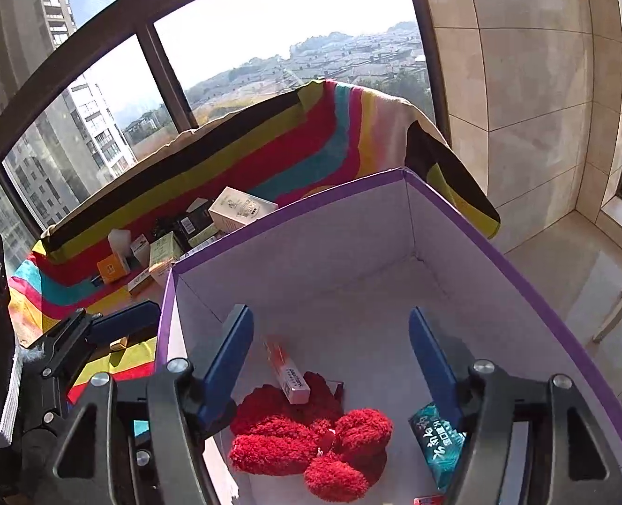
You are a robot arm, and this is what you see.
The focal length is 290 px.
[INFO] lens-to-point at (x=279, y=297) distance: 318 mm
[INFO] the point at (x=370, y=324) to the point at (x=486, y=399) dist: 232 mm
[INFO] lens-to-point at (x=370, y=324) distance: 287 mm
[INFO] lens-to-point at (x=175, y=396) distance: 64 mm
